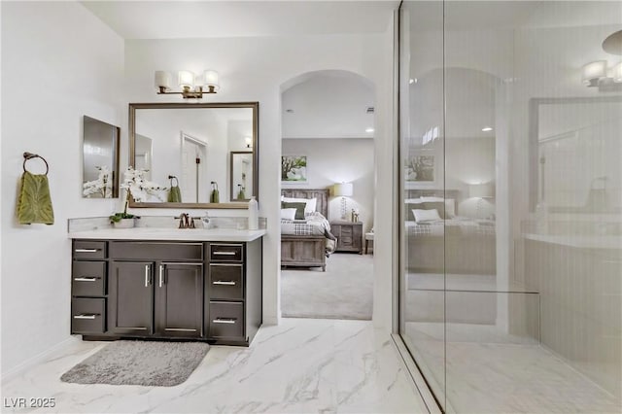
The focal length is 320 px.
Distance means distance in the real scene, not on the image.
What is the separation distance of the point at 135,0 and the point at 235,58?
34.7 inches

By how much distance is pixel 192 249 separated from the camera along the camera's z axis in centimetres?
246

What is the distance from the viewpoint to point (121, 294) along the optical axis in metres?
2.48

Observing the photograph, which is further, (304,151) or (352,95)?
(304,151)

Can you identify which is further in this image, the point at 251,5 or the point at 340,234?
the point at 340,234

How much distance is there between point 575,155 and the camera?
2.56 ft

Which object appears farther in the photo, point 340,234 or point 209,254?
point 340,234

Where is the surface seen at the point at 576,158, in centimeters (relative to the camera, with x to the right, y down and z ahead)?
(65, -12, 78)

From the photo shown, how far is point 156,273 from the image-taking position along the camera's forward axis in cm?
246

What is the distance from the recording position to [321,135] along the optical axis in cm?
726

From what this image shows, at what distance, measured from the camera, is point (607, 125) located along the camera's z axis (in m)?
0.70

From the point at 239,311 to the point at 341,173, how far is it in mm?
5458

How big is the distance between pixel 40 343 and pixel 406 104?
10.3 feet

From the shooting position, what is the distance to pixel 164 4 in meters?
2.56

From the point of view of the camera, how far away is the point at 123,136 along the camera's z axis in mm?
3111

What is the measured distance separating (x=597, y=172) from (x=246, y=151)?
2.70 meters

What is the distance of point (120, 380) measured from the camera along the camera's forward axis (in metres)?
1.97

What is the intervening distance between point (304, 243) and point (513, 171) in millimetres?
4270

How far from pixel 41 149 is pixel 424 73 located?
2654mm

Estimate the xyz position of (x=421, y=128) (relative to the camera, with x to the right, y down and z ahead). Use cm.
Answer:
(72, -51, 209)

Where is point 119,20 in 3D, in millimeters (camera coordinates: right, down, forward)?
(-1684, -1633, 2799)

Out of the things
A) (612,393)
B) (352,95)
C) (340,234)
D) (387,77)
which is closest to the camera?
(612,393)

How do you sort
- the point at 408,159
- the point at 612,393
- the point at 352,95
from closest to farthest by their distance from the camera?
the point at 612,393, the point at 408,159, the point at 352,95
